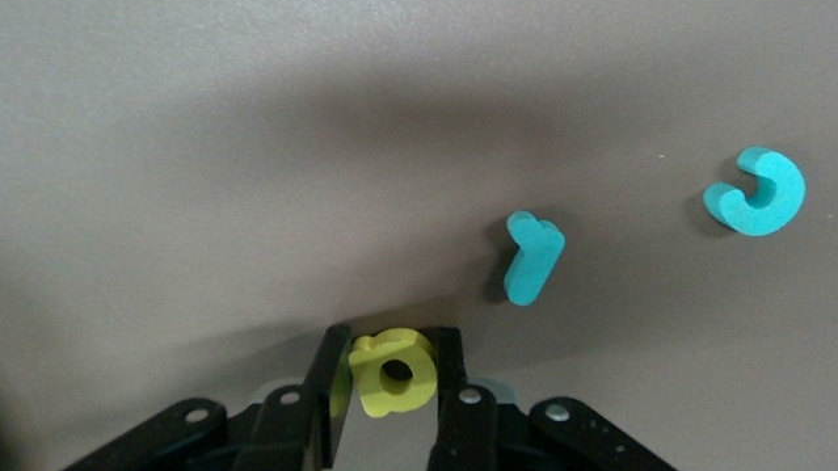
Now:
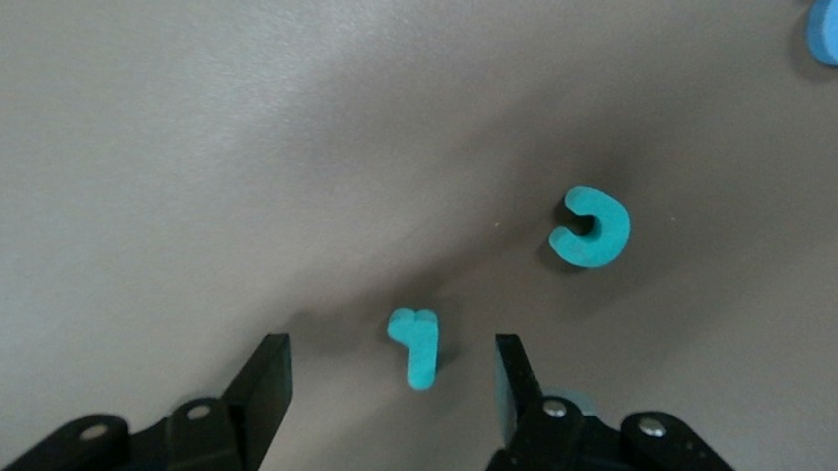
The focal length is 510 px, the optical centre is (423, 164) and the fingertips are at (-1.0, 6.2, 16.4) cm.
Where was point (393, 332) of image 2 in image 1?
[513, 227]
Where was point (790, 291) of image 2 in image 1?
out of view
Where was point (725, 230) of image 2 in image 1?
out of view
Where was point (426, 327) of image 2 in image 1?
[552, 236]
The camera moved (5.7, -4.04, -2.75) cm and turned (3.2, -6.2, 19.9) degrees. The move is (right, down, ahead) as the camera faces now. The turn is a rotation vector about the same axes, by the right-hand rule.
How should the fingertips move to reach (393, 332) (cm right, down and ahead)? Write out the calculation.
Match in image 1: (513, 227)
Lens distortion: small
Corrected for the turn = (513, 227) rotated by (-3.2, 6.2, -19.9) degrees = (593, 212)
Parallax in x = 593 - 393 = 200 px
Pixels from centre = 593 - 423 = 170 px
Depth = (focal length * move right - pixels from centre * move ahead) / parallax = (510 * 5.7 - 170 * (-2.75)) / 200 = (2907 - (-467.5)) / 200 = 3374.5 / 200 = 16.9 cm
Right of the camera = (x - centre x) * depth / focal length = (393 - 423) * 16.9 / 510 = -1.0 cm
Down from the camera = (y - centre y) * depth / focal length = (332 - 164) * 16.9 / 510 = 5.6 cm
Offset = (right, down, depth) - fingertips = (-1.0, 5.6, 16.9) - (-1.0, 6.2, 16.4) = (0.0, -0.6, 0.5) cm
Would closing now pinch that exact spot? maybe
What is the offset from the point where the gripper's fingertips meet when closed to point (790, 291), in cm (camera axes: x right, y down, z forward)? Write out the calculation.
Match in image 1: out of view, so can't triangulate
Estimated depth ≈ 17.1 cm
Right of the camera = (x - centre x) * depth / focal length = (790 - 423) * 17.1 / 510 = 12.3 cm
Down from the camera = (y - centre y) * depth / focal length = (291 - 164) * 17.1 / 510 = 4.3 cm
Offset = (right, down, depth) - fingertips = (12.3, 4.3, 17.1) - (-1.0, 6.2, 16.4) = (13.3, -1.9, 0.7) cm
Would closing now pinch that exact spot? no
